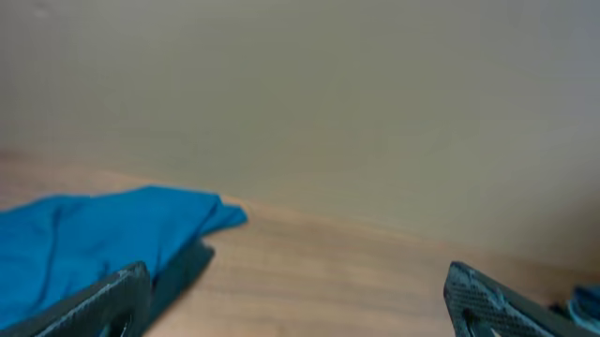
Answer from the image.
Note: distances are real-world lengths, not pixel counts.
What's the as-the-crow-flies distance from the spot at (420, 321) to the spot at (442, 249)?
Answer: About 10.3 inches.
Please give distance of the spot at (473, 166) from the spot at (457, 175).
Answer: About 1.5 inches.
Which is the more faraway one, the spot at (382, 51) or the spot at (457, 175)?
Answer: The spot at (457, 175) is more distant.
